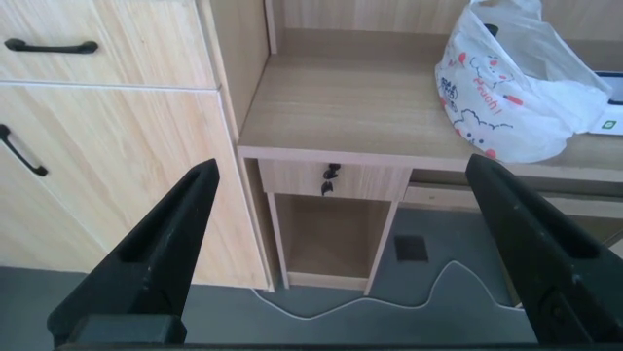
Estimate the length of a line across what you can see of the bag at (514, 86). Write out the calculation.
Actual size ≈ 28.5 cm
Edges: (458, 18), (564, 147)
Size in pixels = √((564 - 458)² + (147 - 18)²) = 167 px
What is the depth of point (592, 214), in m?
0.624
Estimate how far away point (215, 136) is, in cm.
52.7
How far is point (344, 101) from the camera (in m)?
0.619
